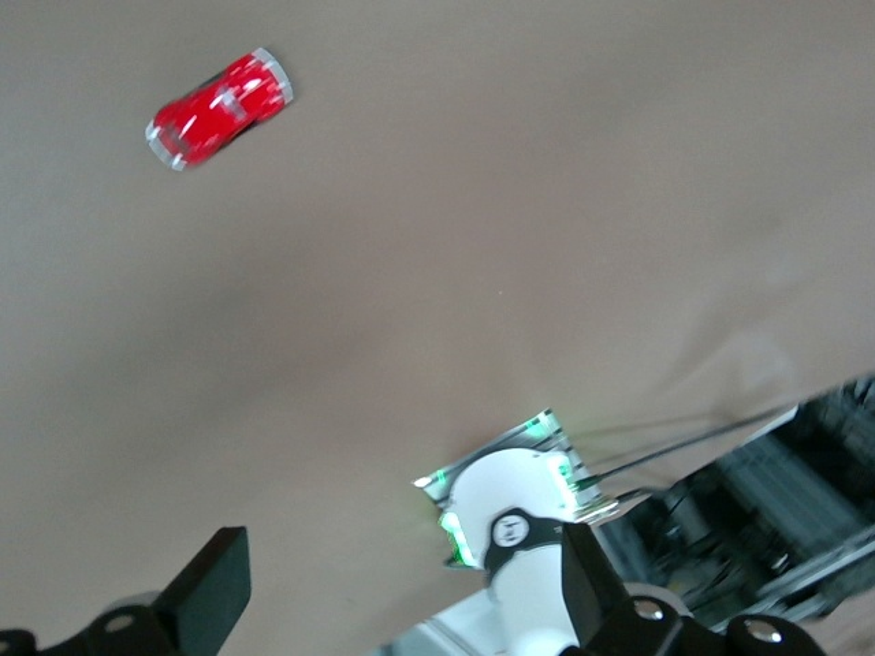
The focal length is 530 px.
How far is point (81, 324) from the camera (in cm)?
49.1
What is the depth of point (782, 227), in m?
0.612
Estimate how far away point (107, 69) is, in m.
0.404
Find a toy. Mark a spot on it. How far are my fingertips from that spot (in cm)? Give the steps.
Where the fingertips would meet: pixel (408, 534), depth ≈ 16.4 cm
Toy: pixel (198, 123), depth ≈ 40.6 cm
Forward = object depth - fingertip depth = 40.6 - 16.4 = 24.2 cm
Right of the fingertips ≈ -17.7 cm
Down from the fingertips ≈ -22.5 cm
Total distance = √(forward² + right² + down²) = √(24.2² + (-17.7)² + (-22.5)²) = 37.5 cm
